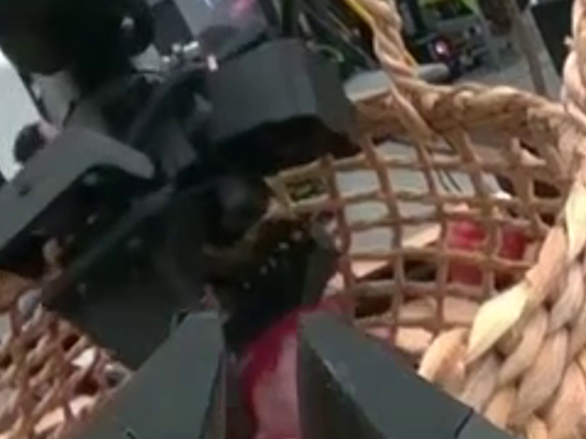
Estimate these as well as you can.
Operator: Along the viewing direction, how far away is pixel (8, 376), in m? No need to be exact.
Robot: Approximately 0.33 meters.
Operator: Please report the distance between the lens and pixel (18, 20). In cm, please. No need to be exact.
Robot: Approximately 28 centimeters.
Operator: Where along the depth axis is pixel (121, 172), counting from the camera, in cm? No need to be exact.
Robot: Approximately 26 centimeters.
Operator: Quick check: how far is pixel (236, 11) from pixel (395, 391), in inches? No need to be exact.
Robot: Approximately 44 inches.
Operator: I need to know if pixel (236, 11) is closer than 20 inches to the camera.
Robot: Nope.
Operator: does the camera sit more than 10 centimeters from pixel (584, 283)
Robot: Yep.
